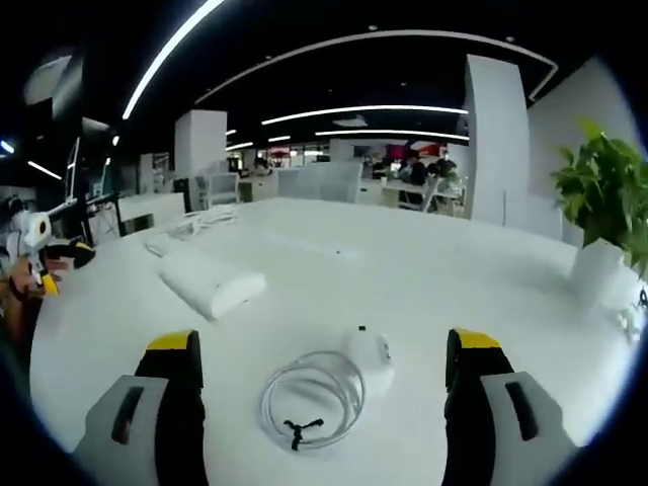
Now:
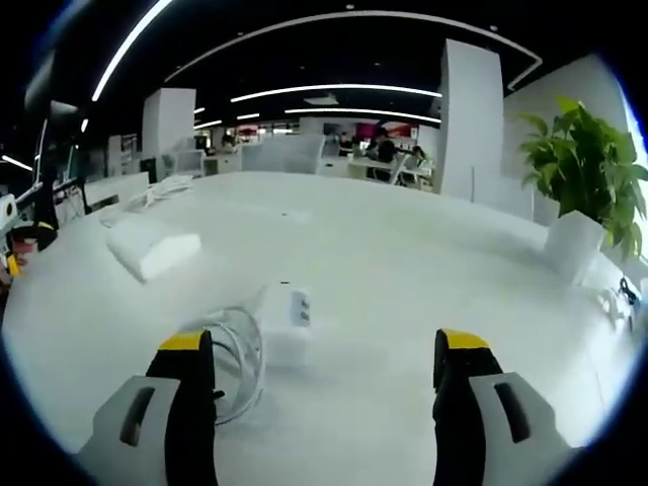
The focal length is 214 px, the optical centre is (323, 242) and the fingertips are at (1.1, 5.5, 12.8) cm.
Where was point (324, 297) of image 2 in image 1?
[394, 336]
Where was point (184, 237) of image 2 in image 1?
[250, 278]
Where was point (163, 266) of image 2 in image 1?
[232, 307]
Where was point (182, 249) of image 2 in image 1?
[250, 290]
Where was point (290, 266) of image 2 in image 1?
[356, 309]
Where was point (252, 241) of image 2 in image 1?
[314, 282]
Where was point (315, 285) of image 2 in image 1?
[383, 324]
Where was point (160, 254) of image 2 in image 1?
[229, 296]
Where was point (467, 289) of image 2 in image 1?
[505, 319]
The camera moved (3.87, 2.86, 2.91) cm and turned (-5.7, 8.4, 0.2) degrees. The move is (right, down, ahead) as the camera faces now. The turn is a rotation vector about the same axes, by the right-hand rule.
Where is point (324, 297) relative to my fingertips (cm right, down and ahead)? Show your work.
Same point in image 1: (394, 336)
Lens distortion: too large to triangulate
Estimated depth: about 18.5 cm
Right of the camera = (x - centre x) * depth / focal length = (324 - 323) * 18.5 / 214 = 0.1 cm
Down from the camera = (y - centre y) * depth / focal length = (297 - 242) * 18.5 / 214 = 4.8 cm
Offset = (right, down, depth) - fingertips = (0.1, 4.8, 18.5) - (1.1, 5.5, 12.8) = (-1.0, -0.7, 5.7) cm
Between the fingers? no
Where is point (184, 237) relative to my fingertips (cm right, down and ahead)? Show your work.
Same point in image 1: (250, 278)
Lens distortion: too large to triangulate
Estimated depth: about 21.9 cm
Right of the camera: about -16.7 cm
Down from the camera: about -0.6 cm
Offset = (right, down, depth) - fingertips = (-16.7, -0.6, 21.9) - (1.1, 5.5, 12.8) = (-17.8, -6.1, 9.1) cm
Between the fingers? no
